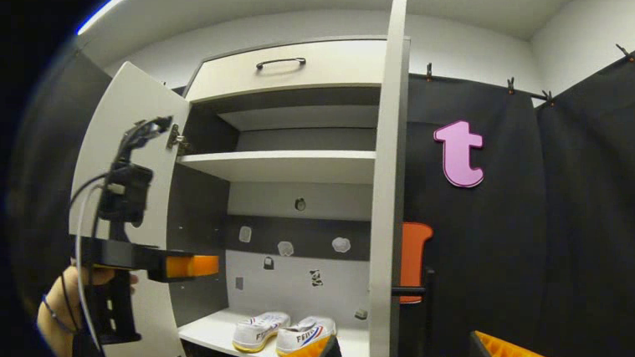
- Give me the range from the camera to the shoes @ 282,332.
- 48.2 cm.
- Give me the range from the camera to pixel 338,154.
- 53.1 cm.
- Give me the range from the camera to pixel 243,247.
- 81.5 cm.
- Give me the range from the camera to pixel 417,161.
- 80.0 cm.
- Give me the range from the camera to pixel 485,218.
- 71.4 cm.
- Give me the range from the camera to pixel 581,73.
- 78.2 cm.
